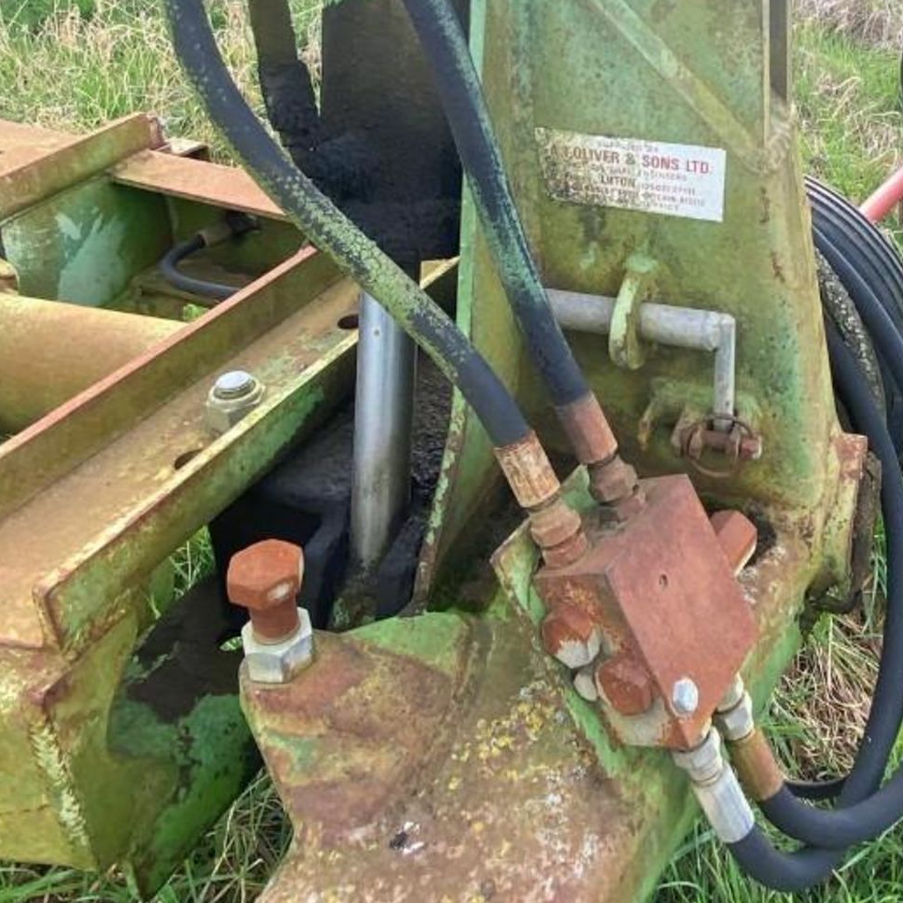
**Quick check: width of the steel tube near x=380, y=433? Tell me briefly.**
3.9 cm, roughly.

**Measure the width of the silver hose coupling near x=716, y=788 from the image. Answer in a sentence.**
I'd estimate 2.6 cm.

**gripper aperture needed for the hydraulic fitting near x=748, y=743? Tell me briefly.**
2.4 cm, roughly.

**Can you tell how far the silver hose coupling near x=716, y=788 is from the camera? Tell me briefly.**
91.9 cm.

